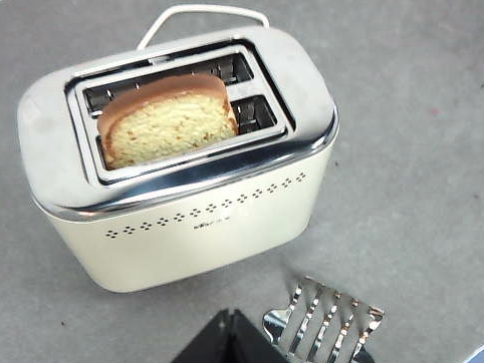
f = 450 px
In a selfie-style mirrored version of this photo, is the toaster on the left side? No
Would a gripper nudging the toaster straight to the image's closest side edge push it right or left? Left
